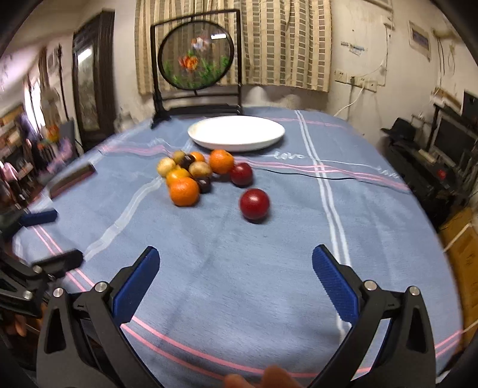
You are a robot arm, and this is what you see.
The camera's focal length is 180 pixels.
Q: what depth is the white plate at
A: roughly 49.8 cm
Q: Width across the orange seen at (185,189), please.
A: roughly 4.5 cm
